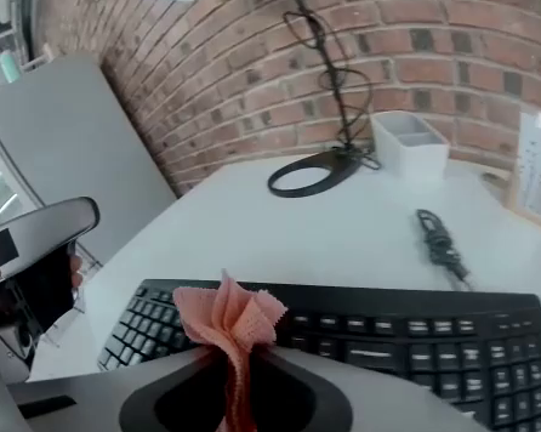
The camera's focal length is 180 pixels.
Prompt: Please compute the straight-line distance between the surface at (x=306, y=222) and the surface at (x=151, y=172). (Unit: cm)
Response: Approx. 79 cm.

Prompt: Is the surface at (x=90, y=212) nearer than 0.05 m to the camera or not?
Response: No.

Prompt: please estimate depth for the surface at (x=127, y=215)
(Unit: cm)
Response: Approx. 65 cm.

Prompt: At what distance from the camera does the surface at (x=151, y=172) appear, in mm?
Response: Approx. 739 mm.

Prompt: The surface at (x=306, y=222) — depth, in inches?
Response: Approx. 10 in.

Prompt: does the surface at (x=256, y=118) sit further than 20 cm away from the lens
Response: Yes.

